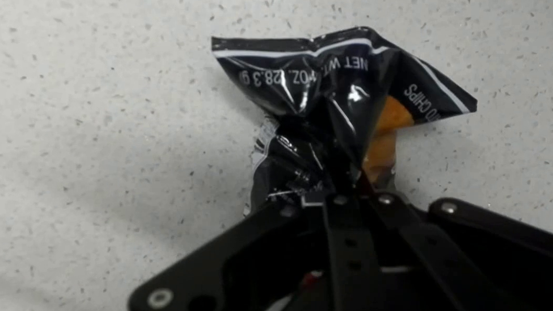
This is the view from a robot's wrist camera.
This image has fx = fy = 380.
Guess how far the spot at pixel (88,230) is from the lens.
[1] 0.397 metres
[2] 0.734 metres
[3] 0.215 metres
3
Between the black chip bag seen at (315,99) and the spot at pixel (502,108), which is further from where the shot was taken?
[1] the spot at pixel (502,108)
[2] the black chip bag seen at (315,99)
1
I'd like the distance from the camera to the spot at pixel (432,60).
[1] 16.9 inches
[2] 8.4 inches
2
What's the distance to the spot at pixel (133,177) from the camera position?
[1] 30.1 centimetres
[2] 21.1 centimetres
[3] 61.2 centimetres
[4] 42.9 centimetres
2
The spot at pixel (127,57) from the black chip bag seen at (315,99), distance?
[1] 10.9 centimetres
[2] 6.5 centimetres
1
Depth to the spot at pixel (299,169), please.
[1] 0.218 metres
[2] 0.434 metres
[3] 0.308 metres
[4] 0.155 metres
4
